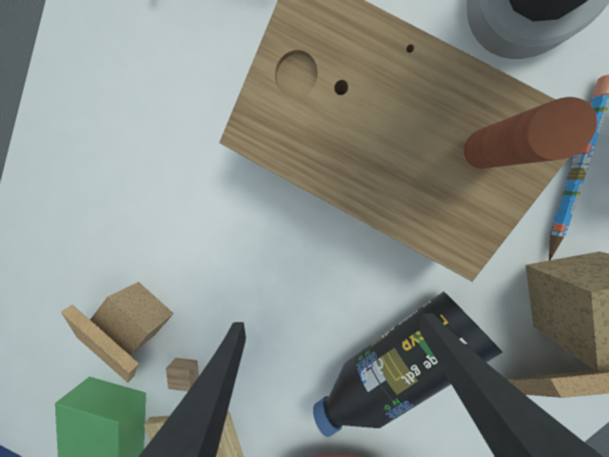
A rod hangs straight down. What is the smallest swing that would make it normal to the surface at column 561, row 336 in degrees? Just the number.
90

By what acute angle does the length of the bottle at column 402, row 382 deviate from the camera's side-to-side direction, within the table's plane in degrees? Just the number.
44

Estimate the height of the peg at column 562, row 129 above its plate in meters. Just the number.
0.054

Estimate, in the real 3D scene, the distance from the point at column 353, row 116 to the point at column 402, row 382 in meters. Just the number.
0.209

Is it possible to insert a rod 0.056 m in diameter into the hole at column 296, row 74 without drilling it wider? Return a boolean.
False

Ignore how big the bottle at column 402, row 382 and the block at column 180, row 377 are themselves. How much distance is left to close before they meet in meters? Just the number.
0.143

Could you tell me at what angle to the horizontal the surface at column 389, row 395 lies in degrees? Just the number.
14

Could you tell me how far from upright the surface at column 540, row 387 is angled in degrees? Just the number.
0

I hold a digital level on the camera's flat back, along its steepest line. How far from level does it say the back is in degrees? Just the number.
13

